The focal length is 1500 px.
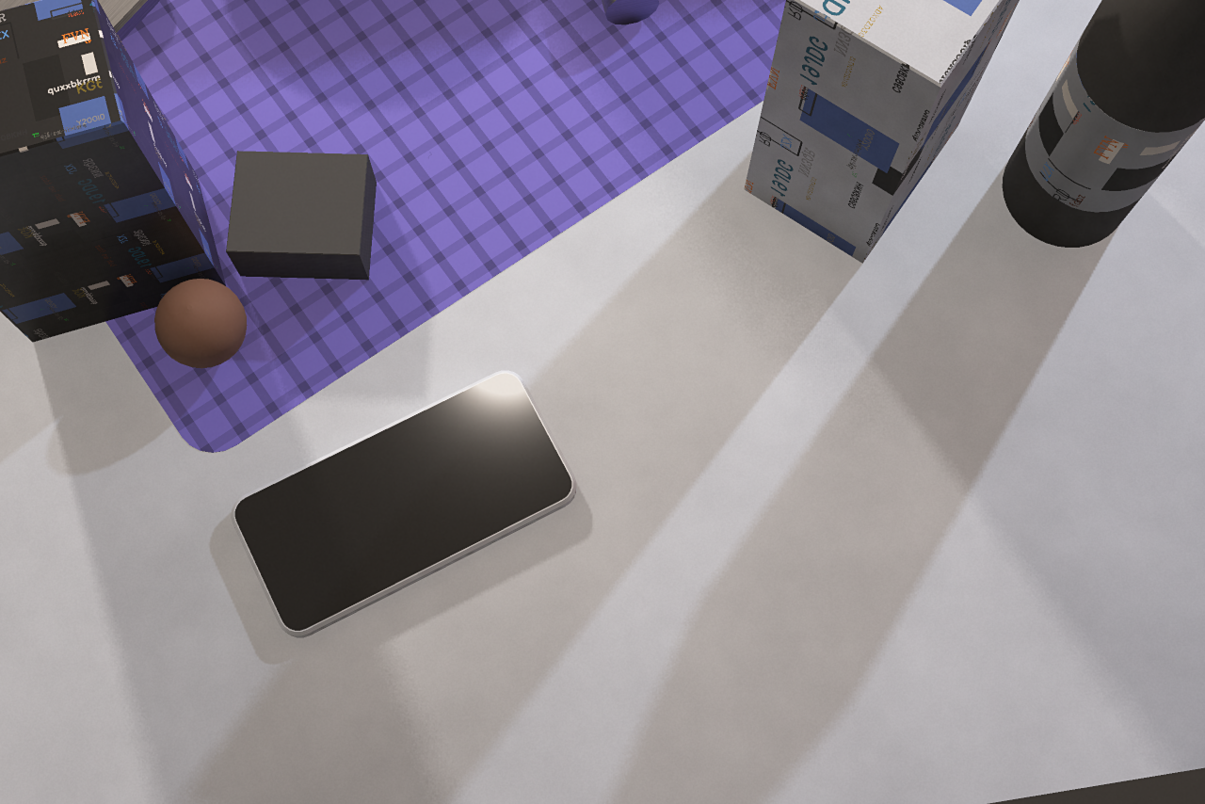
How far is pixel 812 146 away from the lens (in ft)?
2.092

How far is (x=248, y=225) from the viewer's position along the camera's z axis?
67.4cm

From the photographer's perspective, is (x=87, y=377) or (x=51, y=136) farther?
(x=87, y=377)

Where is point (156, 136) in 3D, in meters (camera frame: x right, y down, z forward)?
(-0.183, -0.108, 0.616)

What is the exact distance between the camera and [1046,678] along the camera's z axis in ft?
2.117

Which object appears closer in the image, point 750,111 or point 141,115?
point 141,115

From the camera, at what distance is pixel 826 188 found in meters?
0.662

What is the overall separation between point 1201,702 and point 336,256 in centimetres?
42.3

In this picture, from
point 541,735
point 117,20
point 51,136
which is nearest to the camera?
point 51,136

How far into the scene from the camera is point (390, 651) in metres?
0.647

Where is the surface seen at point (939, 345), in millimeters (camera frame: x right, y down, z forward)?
(155, -26, 690)

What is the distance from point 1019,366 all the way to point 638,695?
229 mm

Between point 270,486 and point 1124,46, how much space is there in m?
0.394

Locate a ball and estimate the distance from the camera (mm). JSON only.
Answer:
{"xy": [200, 323], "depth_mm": 650}

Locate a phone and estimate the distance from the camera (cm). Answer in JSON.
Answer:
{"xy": [402, 503], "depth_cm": 65.8}

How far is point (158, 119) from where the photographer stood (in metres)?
0.637

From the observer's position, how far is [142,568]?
0.657 metres

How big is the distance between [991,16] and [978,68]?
81 mm

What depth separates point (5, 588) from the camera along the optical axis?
25.74 inches
